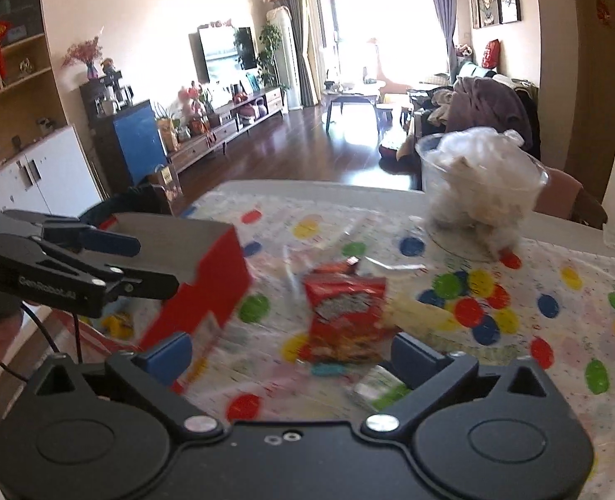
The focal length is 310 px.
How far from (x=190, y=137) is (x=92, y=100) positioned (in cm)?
112.9

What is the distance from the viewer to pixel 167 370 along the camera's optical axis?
0.095m

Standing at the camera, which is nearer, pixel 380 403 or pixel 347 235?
pixel 380 403

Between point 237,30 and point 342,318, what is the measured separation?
4301 millimetres

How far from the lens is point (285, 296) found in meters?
0.433

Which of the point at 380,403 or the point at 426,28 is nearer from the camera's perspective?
the point at 380,403

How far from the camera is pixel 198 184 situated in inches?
106.34

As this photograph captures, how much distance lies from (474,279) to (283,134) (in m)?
3.564

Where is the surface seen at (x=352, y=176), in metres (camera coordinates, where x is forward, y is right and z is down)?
(2.471, 0.372, -0.602)

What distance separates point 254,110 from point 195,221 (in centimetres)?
358.7

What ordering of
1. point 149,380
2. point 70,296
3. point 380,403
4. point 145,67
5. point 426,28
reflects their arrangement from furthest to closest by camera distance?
point 426,28 → point 145,67 → point 380,403 → point 70,296 → point 149,380

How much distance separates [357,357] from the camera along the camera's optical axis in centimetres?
32.3

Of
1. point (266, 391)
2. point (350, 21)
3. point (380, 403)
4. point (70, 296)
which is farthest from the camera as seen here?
point (350, 21)

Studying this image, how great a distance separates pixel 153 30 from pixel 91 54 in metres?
0.892

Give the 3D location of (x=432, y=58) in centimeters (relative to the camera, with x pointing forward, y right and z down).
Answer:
(353.3, 180.6, -273.4)

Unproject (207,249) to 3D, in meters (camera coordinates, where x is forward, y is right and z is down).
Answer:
(0.448, -0.150, -0.002)

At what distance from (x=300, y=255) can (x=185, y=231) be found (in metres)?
0.188

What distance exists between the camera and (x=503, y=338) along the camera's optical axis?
327 mm

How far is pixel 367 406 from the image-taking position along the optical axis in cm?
28.6

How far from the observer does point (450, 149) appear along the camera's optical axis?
1.322 ft

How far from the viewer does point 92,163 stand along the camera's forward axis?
1.834 meters

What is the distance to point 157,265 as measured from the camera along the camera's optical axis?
523 millimetres

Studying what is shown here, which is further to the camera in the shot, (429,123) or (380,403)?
(429,123)
